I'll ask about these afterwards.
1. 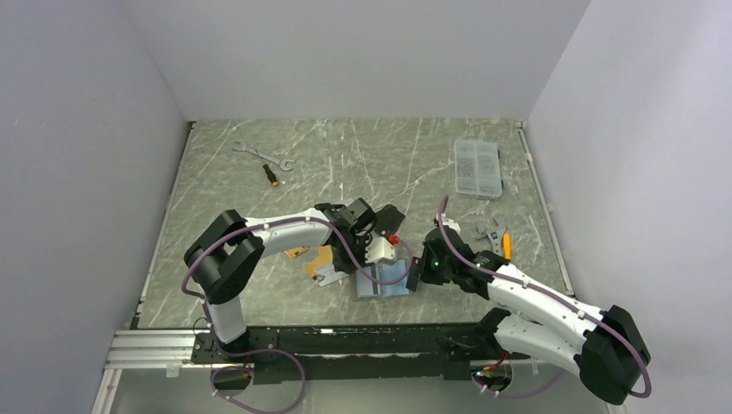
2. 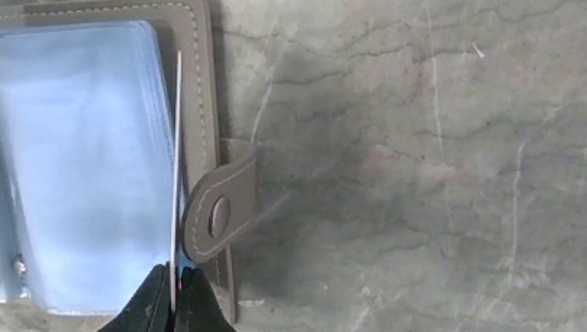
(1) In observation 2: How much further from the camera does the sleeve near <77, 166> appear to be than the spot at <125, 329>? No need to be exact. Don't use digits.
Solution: seventy-three millimetres
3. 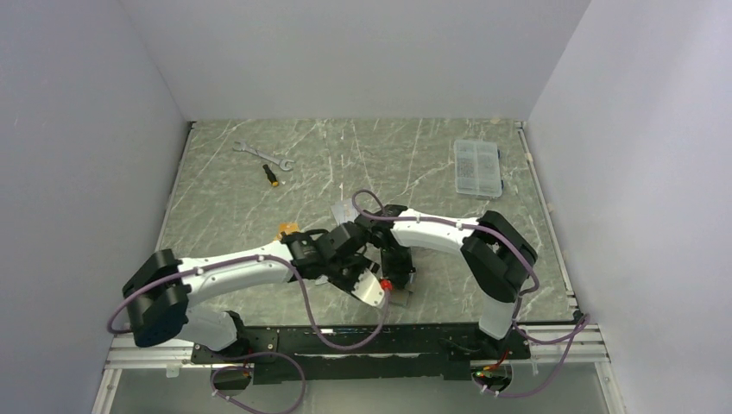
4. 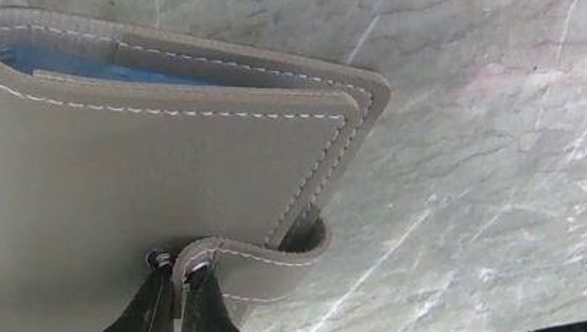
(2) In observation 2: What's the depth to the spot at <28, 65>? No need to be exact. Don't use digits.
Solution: one hundred sixty-two millimetres
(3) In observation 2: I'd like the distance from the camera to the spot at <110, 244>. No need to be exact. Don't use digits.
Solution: one hundred seventy-seven millimetres
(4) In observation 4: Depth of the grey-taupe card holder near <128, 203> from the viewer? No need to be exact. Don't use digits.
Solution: one hundred twenty-eight millimetres
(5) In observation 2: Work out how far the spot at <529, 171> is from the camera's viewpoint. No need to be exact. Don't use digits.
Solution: one hundred sixty-five millimetres
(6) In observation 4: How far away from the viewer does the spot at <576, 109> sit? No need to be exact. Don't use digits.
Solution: one hundred sixty-four millimetres
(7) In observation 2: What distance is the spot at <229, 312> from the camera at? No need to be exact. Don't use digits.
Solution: one hundred ninety-eight millimetres
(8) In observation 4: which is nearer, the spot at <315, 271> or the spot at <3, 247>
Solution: the spot at <3, 247>
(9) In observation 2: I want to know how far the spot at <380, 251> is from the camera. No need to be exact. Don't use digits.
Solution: one hundred eighty millimetres
